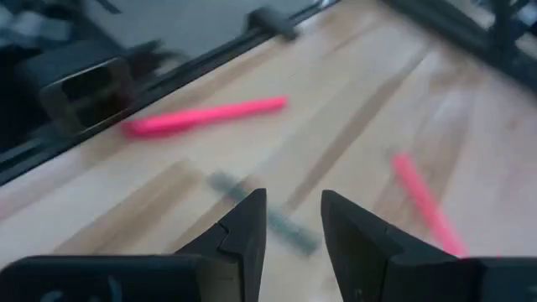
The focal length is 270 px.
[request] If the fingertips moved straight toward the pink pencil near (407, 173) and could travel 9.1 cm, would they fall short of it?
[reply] yes
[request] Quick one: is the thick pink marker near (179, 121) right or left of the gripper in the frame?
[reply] left
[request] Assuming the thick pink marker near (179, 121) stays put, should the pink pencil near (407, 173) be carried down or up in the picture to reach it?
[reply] up
